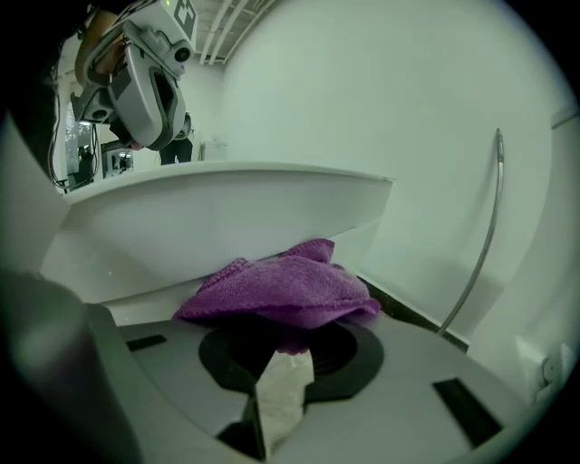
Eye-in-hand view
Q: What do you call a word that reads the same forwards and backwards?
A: A palindrome
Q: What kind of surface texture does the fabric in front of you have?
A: Soft and fuzzy
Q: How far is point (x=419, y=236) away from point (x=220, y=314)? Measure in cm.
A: 58.2 centimetres
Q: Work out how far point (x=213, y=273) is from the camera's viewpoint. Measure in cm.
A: 9.3 centimetres
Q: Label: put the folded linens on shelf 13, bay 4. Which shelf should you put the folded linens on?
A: Shelf 13
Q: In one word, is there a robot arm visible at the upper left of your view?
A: Yes
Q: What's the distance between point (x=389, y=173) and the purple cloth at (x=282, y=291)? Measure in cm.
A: 56.2 centimetres
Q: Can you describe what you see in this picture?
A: A purple cloth lies just beyond your gripper next to a smooth white surface, with a robot arm at the upper left and a pale wall behind.
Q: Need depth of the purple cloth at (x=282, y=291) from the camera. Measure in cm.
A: 7.7 centimetres
